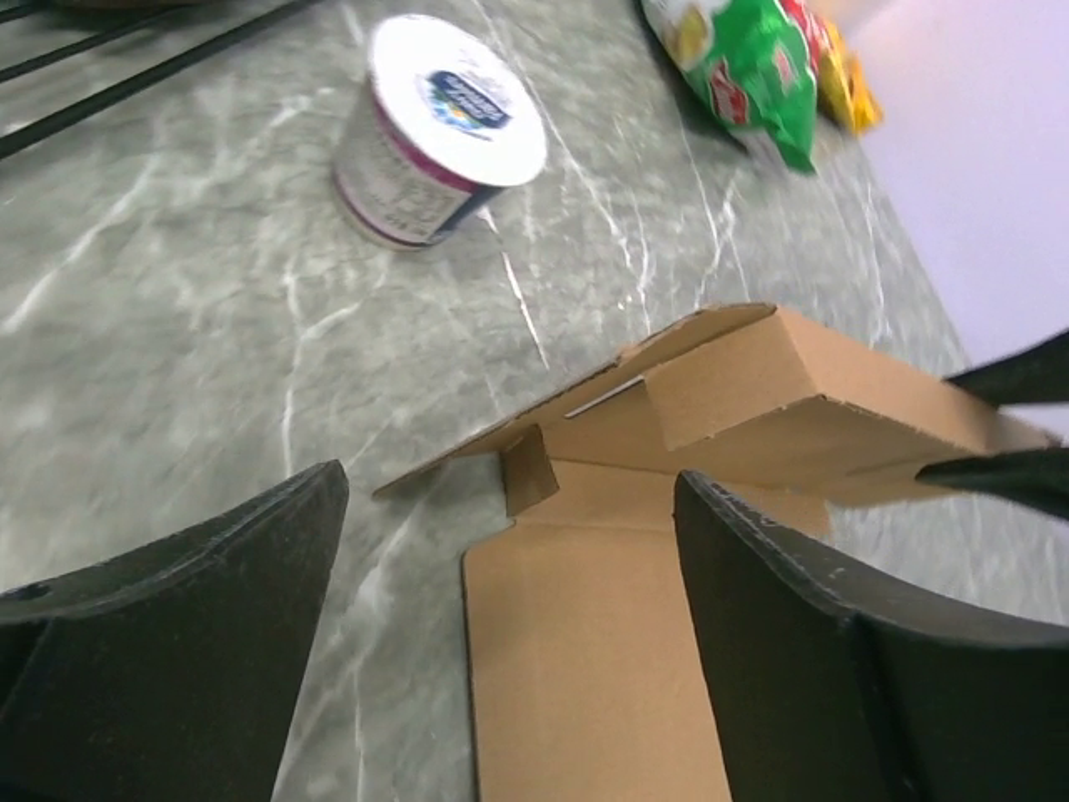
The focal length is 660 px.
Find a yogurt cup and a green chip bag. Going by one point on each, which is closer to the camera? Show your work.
Yogurt cup: at (443, 132), depth ≈ 22.2 cm
Green chip bag: at (747, 54), depth ≈ 40.3 cm
Compare the depths: 22.2 < 40.3
Closer: yogurt cup
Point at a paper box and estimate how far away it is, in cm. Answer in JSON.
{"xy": [752, 396], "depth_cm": 17.0}
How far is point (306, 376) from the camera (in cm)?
23.0
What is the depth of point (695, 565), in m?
0.128
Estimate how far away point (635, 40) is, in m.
0.485
